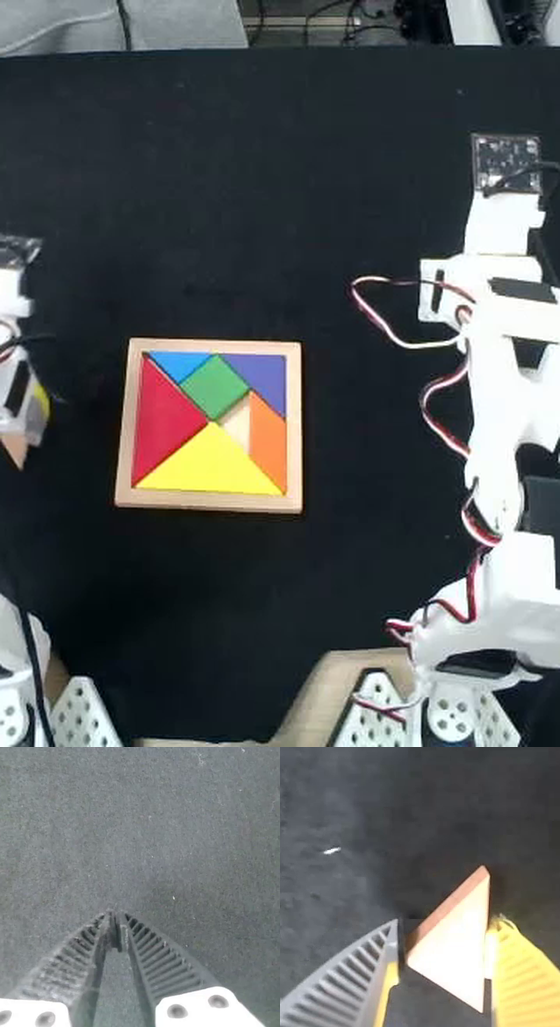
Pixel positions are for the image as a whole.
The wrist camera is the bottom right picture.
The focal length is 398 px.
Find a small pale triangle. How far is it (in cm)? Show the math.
Location: (458, 939)
Opposite edges: (414, 935), (485, 939)
Apparent span = sqrt((485 - 414)^2 + (939 - 935)^2) = 71 px
Physical span: about 2.0 cm
Depth = focal length * physical span / apparent span = 398 * 2.0 / 71 = 11.2 cm
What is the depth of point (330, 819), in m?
0.100
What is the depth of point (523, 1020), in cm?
8.6
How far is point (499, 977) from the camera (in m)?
0.100
